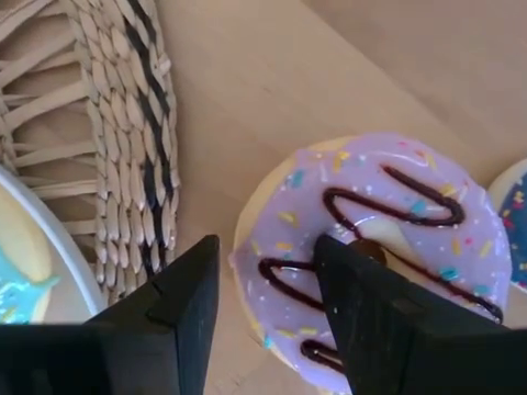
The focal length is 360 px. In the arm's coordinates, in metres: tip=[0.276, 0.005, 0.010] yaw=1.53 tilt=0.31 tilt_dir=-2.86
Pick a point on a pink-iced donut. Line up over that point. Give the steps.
Pink-iced donut: at (366, 188)
Spot straight below the gripper: (274, 255)
Offset right in the image ≈ 0.027 m
Offset up in the image ≈ 0.021 m
Image right, in the arm's axes = (cos(yaw), sin(yaw)) = (cos(1.53), sin(1.53)) = (0.041, 0.999)
Image up, in the arm's axes = (-sin(yaw), cos(yaw)) = (-0.999, 0.041)
Move = offset right × image right + offset up × image up = 0.027 × (0.041, 0.999) + 0.021 × (-0.999, 0.041) = (-0.020, 0.028) m
New position = tip + move = (0.276, 0.005) + (-0.020, 0.028) = (0.256, 0.033) m
Distance to move = √((-0.020)² + 0.028²) = 0.034 m
Lined up before moving (within 0.02 m)? 0.034 ≥ 0.02, so no
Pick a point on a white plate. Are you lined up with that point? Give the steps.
White plate: at (78, 303)
Spot straight below the gripper: (274, 255)
Offset right in the image ≈ -0.060 m
Offset up in the image ≈ -0.015 m
Image right, in the arm's axes = (cos(yaw), sin(yaw)) = (cos(1.53), sin(1.53)) = (0.041, 0.999)
Image up, in the arm's axes = (-sin(yaw), cos(yaw)) = (-0.999, 0.041)
Move = offset right × image right + offset up × image up = -0.060 × (0.041, 0.999) + (-0.015) × (-0.999, 0.041) = (0.013, -0.061) m
New position = tip + move = (0.276, 0.005) + (0.013, -0.061) = (0.289, -0.056) m
Distance to move = √(0.013² + (-0.061)²) = 0.062 m
Lined up (within 0.02 m)? 0.062 ≥ 0.02, so no
